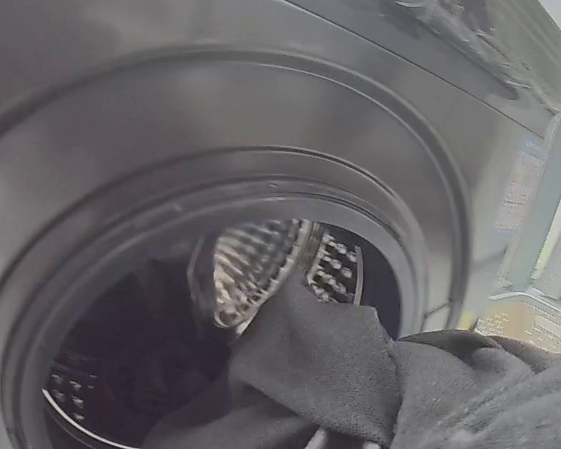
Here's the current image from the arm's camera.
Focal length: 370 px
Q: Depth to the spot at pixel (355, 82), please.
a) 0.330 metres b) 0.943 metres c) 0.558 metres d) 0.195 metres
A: d)
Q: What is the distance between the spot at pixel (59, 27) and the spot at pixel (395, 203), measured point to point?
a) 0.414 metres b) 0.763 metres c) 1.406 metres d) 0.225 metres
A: d)
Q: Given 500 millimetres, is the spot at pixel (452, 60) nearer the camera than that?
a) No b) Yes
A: b)
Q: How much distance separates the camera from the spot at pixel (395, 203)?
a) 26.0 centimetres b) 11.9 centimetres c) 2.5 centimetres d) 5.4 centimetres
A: a)
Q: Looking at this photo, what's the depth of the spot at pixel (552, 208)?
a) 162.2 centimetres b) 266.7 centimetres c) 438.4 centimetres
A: a)
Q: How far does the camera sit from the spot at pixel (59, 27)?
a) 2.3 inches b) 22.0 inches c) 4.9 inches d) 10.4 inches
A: c)
